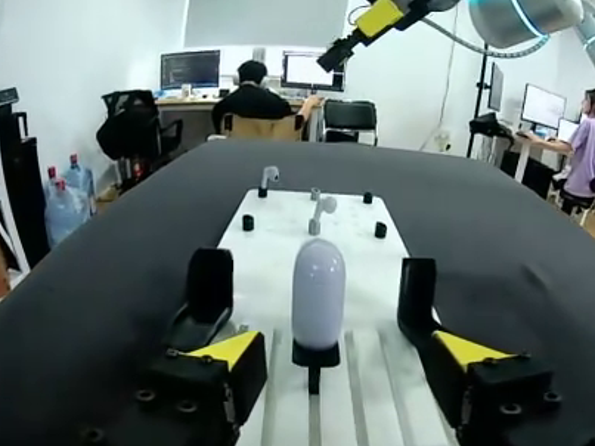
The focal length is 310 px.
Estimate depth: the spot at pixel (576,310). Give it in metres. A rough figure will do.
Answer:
0.18 metres.
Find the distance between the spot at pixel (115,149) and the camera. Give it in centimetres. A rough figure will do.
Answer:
177 centimetres.
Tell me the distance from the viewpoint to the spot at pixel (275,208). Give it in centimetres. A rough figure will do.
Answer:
33 centimetres.
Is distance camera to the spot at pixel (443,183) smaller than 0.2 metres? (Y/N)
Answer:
N.
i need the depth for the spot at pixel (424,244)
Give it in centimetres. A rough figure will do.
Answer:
28 centimetres.
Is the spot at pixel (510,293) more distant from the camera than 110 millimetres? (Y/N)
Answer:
Y.
